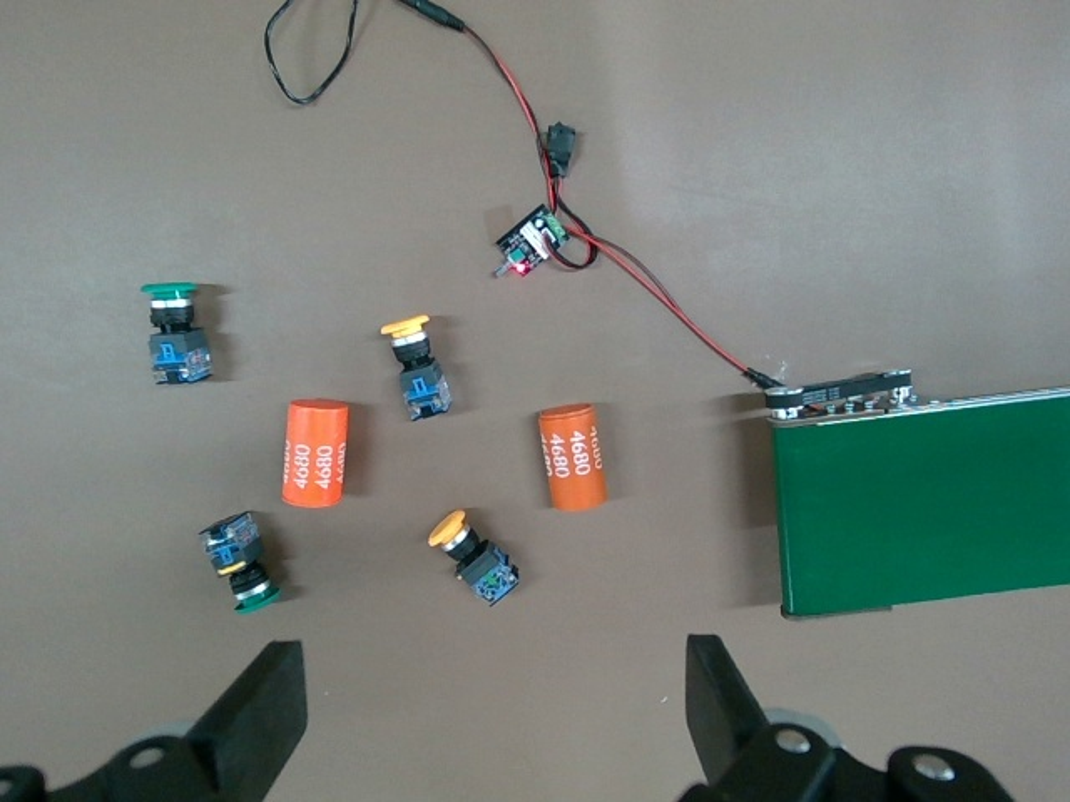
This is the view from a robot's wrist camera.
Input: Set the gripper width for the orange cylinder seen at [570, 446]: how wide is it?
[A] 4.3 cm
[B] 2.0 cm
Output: A
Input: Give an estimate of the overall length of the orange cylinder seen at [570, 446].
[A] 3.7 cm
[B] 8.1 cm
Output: B
